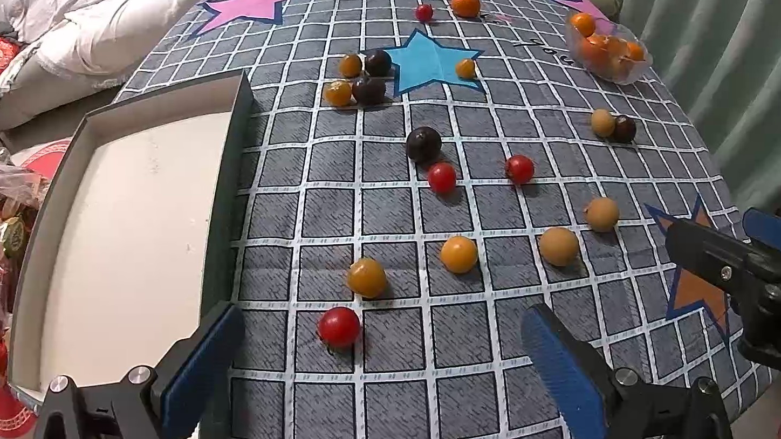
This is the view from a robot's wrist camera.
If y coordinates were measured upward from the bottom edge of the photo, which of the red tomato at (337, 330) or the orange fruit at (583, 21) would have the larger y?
The orange fruit.
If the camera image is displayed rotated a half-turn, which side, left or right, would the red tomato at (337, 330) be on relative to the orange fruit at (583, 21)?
Right.
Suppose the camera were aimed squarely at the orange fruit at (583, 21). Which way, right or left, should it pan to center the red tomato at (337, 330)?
Left.
